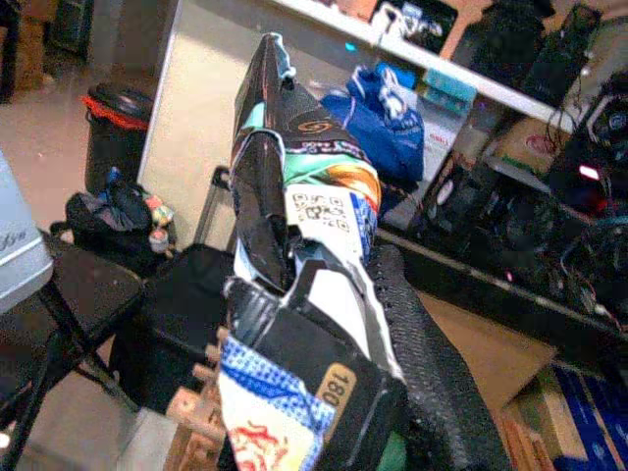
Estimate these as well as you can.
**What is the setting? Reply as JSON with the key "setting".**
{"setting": "cluttered indoor workspace or storage room"}

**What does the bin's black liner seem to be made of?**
Thin plastic

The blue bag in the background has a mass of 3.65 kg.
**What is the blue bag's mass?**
3.65 kg

**Tell which is farther away: pixel 485,33 or pixel 371,183.**
Pixel 485,33.

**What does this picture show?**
A cluttered indoor room with a pile of dark and printed wrappers or packaging in the foreground, and a bin, bags, a folding chair and shelves of dark equipment around it.

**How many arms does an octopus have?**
Eight

**What's the z-distance of pixel 441,230 from the camera?**
77.8 cm.

**Which is closer: the point at 294,235, pixel 344,23?**
The point at 294,235.

